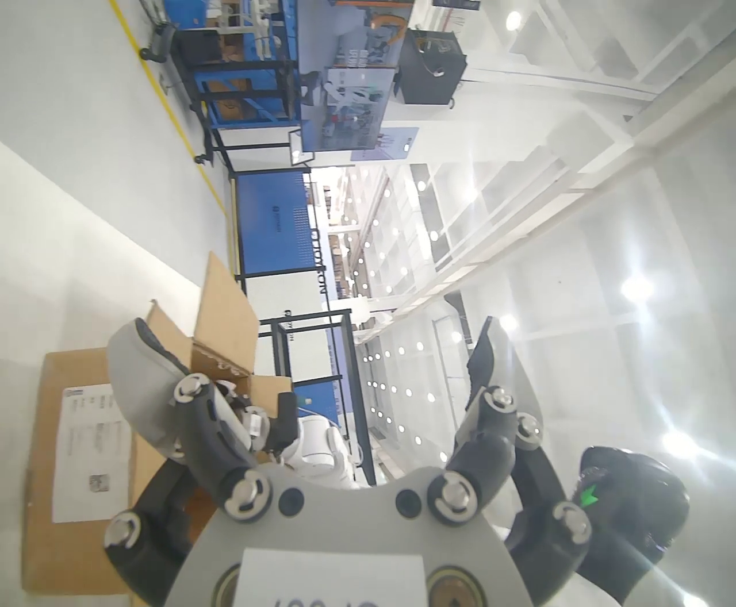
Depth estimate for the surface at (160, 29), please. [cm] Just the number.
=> 171.7
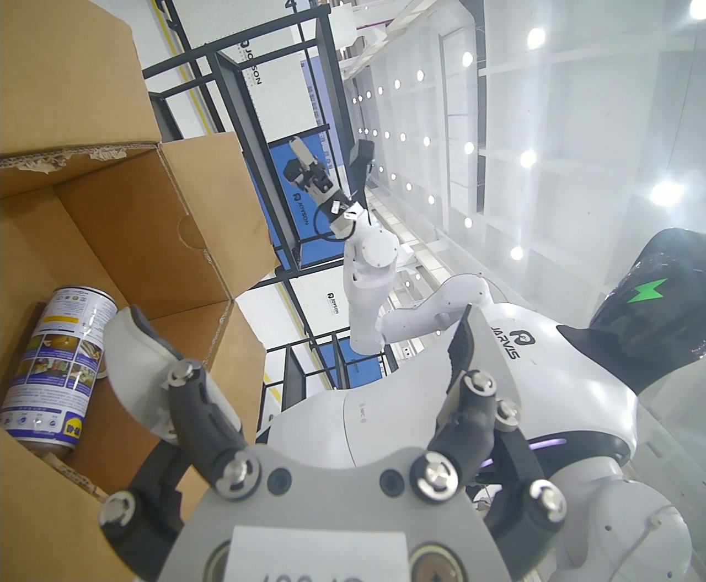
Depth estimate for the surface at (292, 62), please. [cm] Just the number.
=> 232.5
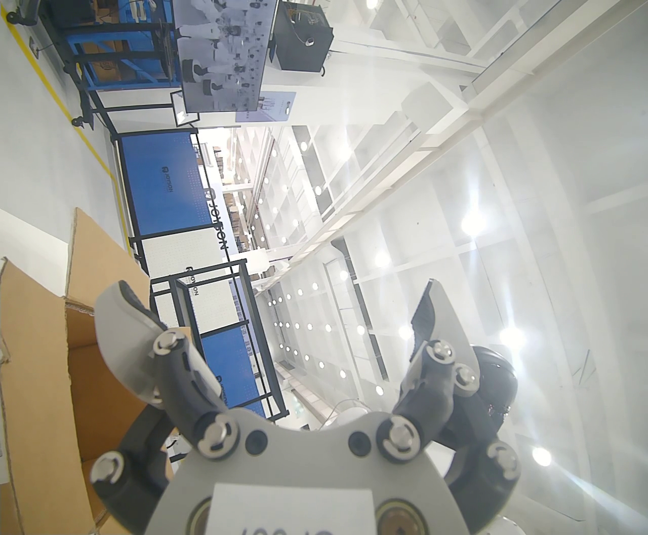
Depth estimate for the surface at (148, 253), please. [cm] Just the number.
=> 308.5
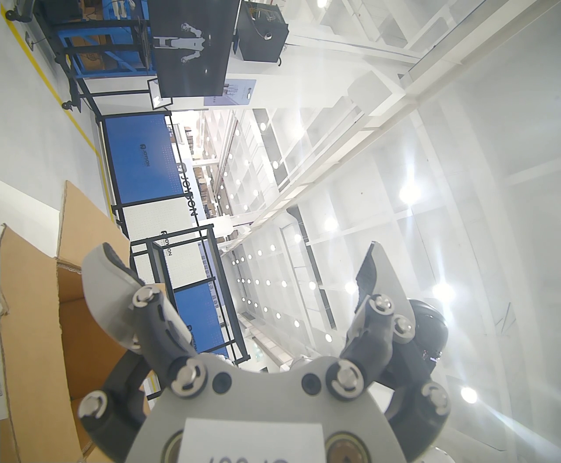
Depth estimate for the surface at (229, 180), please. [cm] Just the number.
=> 594.5
